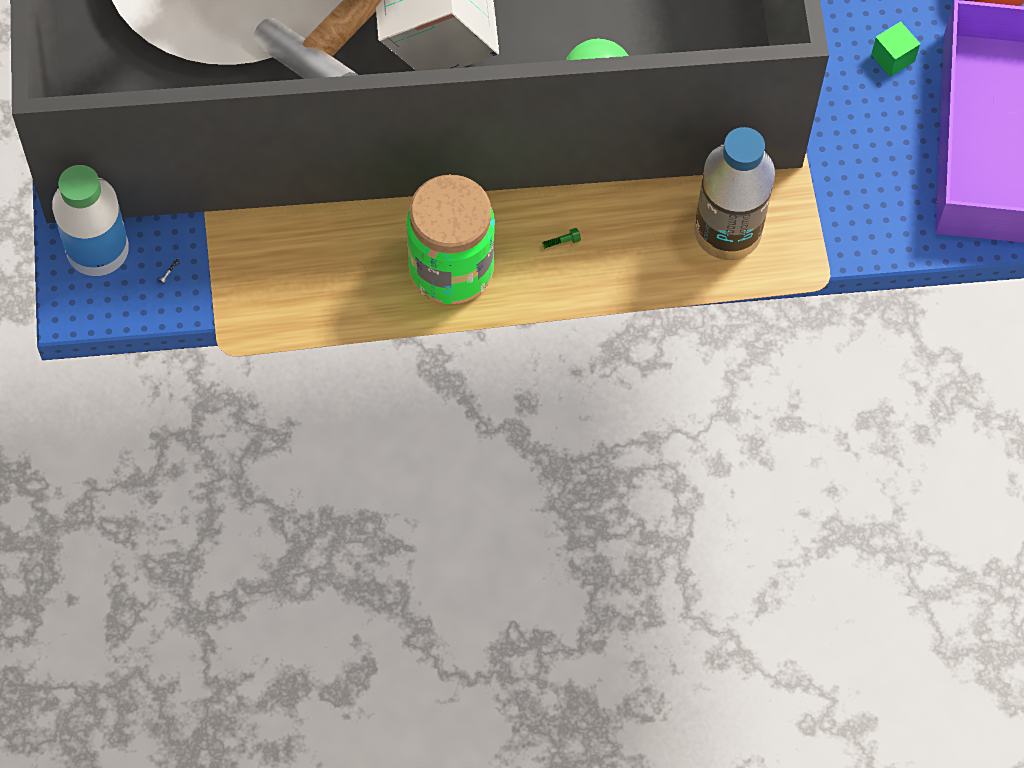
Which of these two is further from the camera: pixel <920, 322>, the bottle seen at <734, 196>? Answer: pixel <920, 322>
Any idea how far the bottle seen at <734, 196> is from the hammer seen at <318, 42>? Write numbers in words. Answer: one foot
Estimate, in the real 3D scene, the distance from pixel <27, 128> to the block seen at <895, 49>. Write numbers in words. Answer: two feet
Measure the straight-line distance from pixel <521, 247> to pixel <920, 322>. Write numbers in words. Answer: four feet
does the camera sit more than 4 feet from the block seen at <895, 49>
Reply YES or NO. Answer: YES
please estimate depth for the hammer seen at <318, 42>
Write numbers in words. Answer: seven feet
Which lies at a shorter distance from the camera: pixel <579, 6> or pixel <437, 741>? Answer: pixel <579, 6>
